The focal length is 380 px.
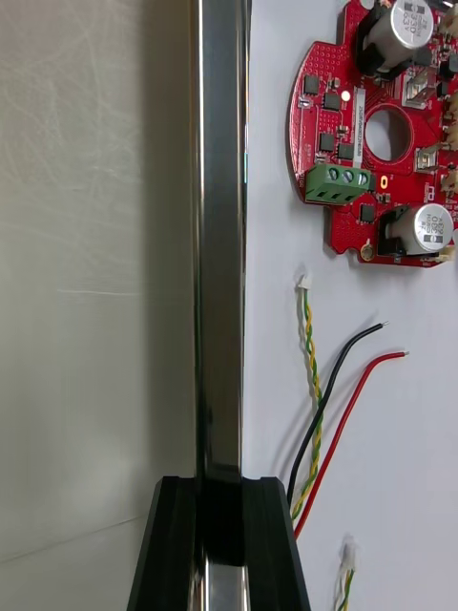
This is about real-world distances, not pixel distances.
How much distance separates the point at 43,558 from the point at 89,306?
0.240 ft

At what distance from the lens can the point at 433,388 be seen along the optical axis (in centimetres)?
16.7

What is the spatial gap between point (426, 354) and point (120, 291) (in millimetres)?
133

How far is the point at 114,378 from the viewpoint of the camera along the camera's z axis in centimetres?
11.1

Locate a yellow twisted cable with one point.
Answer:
[311, 363]

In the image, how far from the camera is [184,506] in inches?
3.42

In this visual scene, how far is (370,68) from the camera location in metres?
0.131

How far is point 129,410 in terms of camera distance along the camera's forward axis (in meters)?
0.113

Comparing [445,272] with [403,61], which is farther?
[445,272]

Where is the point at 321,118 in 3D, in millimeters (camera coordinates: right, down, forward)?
(35, -65, 130)

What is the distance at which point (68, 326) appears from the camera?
0.345ft

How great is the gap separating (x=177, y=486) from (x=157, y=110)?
10.4 centimetres

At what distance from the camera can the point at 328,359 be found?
0.467 feet

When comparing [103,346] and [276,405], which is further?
[276,405]

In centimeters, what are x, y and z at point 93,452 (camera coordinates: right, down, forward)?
(-3.8, 4.3, 11.0)

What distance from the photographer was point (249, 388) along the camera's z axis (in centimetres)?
12.9

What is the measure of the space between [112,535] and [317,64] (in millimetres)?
167

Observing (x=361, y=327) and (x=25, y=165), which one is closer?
(x=25, y=165)
